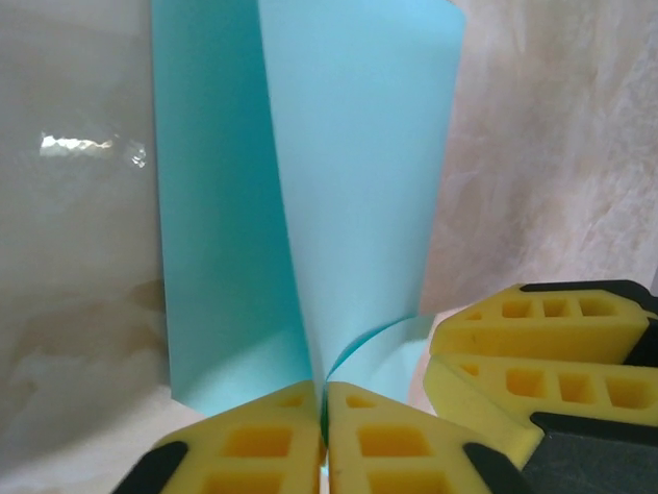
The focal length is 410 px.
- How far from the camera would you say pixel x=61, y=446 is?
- 8.1 centimeters
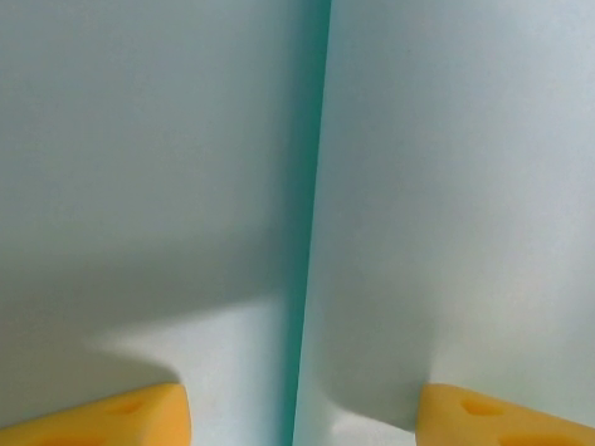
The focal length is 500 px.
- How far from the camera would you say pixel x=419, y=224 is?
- 9.6 centimeters
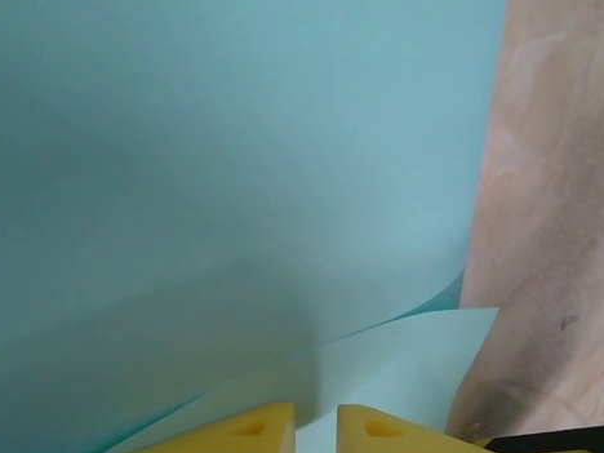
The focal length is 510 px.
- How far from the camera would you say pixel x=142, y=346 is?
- 6.7 centimeters
